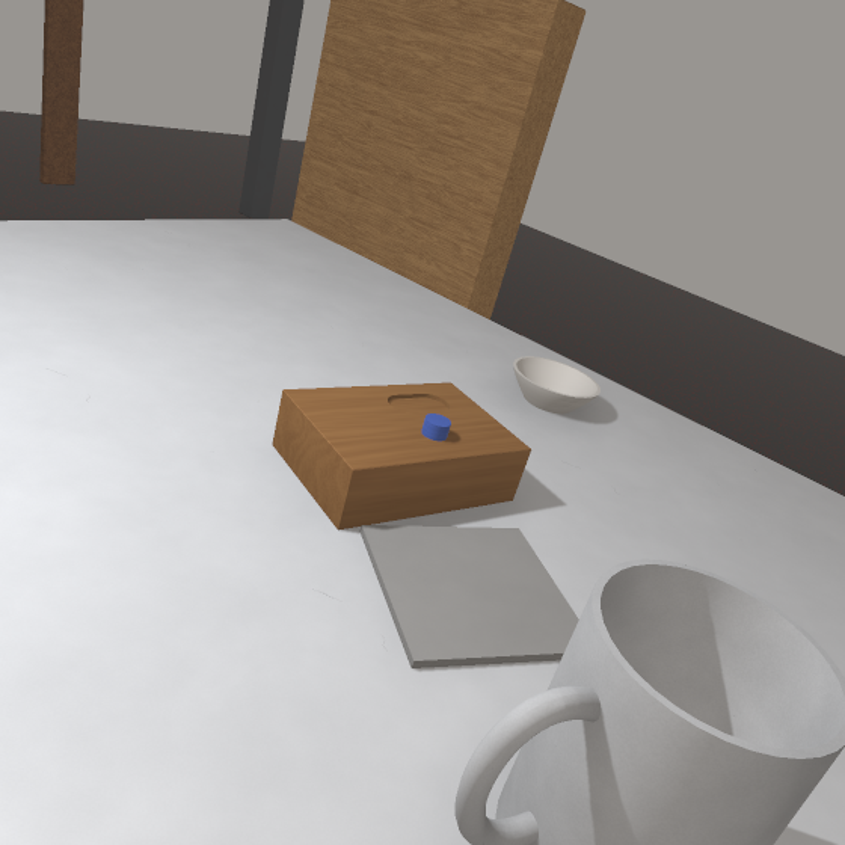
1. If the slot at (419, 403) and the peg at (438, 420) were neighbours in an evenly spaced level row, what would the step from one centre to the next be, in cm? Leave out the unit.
4
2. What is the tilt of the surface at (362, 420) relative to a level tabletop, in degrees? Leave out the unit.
0
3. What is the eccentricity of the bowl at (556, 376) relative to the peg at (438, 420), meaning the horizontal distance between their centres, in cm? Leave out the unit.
23
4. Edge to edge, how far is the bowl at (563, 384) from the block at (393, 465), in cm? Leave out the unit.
11
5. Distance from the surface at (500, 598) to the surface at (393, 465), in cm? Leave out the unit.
9
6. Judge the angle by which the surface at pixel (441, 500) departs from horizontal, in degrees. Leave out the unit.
90
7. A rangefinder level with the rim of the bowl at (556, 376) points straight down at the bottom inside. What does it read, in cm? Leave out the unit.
2
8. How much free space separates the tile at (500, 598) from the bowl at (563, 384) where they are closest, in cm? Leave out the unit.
19
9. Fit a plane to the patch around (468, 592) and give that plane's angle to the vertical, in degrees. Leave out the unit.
90
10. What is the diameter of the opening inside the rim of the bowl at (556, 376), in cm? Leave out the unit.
8
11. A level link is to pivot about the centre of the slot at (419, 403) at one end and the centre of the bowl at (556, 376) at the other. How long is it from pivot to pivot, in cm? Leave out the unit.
20
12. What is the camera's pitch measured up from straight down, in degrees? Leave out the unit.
64
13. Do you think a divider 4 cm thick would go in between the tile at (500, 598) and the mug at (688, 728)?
yep
